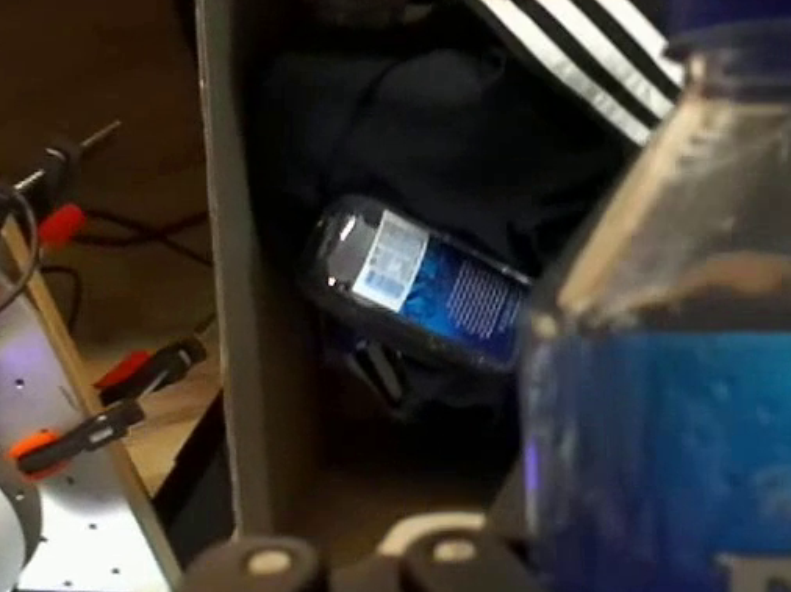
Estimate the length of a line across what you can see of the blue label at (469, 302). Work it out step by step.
Physical span: about 4.9 cm
Endpoints: (450, 340), (490, 264)
Span in the image = sqrt((490 - 450)^2 + (340 - 264)^2) = 86 px
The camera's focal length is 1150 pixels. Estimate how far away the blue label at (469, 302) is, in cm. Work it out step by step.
Distance from the camera = focal length * physical span / span in the image = 1150 * 4.9 / 86 = 65.5 cm
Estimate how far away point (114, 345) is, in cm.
170.5
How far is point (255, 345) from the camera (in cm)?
66.8
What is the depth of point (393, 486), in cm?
81.7
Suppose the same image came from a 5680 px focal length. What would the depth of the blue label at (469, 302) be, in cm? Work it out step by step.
Distance from the camera = focal length * physical span / span in the image = 5680 * 4.9 / 86 = 323.6 cm
